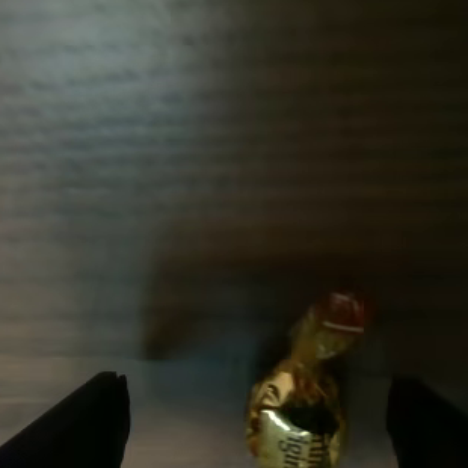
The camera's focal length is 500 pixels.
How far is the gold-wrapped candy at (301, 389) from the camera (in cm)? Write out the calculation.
Real size ≈ 1.5 cm
Endpoints: (259, 382), (337, 396)
Size in the image = √((337 − 259)² + (396 − 382)²) = 79 px
Distance from the camera = focal length × real size ÷ size in the image = 500 × 1.5 ÷ 79 = 9.5 cm
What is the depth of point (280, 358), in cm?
10.1
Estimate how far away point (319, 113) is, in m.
0.08
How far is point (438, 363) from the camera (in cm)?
9.9
